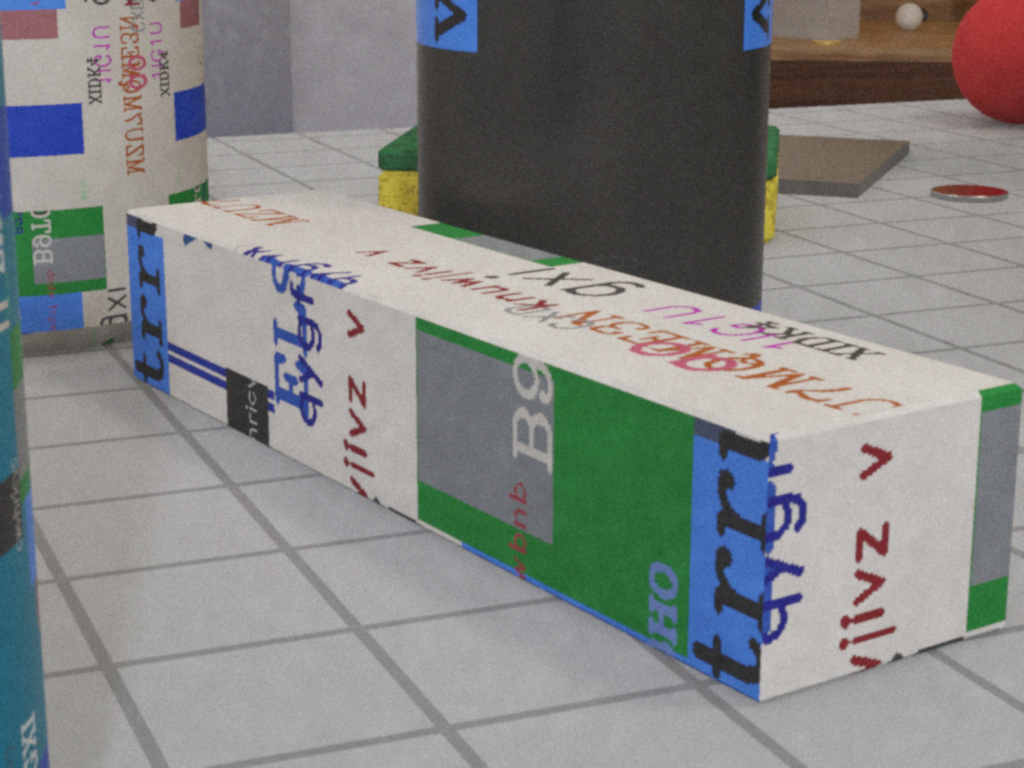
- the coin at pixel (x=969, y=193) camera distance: 62cm
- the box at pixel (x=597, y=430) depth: 26cm
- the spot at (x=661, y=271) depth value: 38cm
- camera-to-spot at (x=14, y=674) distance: 16cm
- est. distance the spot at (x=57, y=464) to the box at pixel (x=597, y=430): 12cm
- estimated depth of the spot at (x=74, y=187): 41cm
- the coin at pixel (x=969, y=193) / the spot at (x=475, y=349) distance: 37cm
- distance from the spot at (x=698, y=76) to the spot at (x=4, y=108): 23cm
